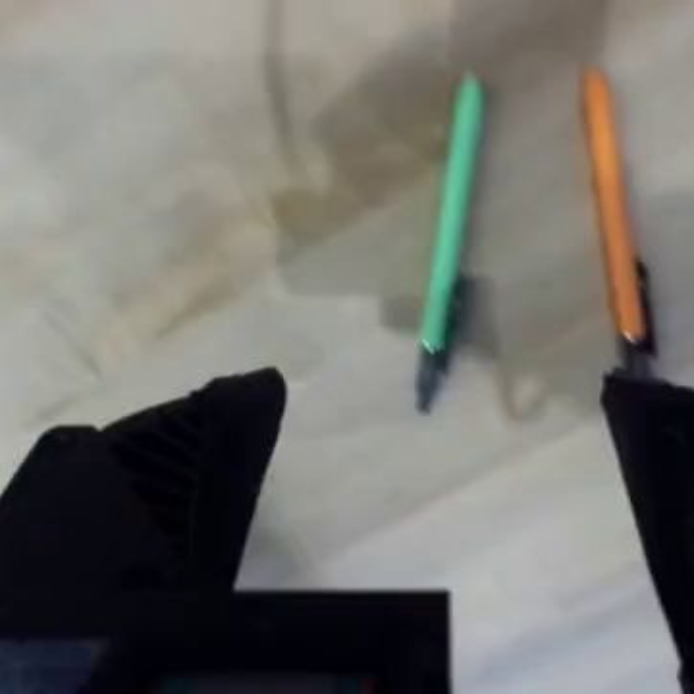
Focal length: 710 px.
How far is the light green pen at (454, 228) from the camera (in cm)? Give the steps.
True size: about 14.9 cm
Opposite edges: (427, 412), (477, 80)
Apparent size = sqrt((477 - 427)^2 + (412 - 80)^2) = 336 px
Depth = focal length * true size / apparent size = 710 * 14.9 / 336 = 31.5 cm
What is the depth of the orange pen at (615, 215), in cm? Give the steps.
True size: about 12.1 cm
Opposite edges: (594, 67), (635, 349)
Apparent size = sqrt((635 - 594)^2 + (349 - 67)^2) = 285 px
Depth = focal length * true size / apparent size = 710 * 12.1 / 285 = 30.1 cm
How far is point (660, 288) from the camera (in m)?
0.32
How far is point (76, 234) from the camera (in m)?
0.31
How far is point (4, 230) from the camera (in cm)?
31.0
